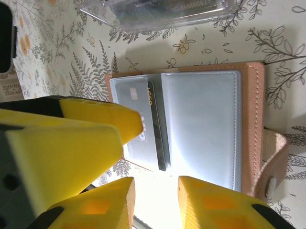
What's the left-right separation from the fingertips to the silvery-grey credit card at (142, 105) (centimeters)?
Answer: 1.2 centimeters to the left
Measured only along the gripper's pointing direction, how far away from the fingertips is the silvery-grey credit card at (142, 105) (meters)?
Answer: 0.089 meters
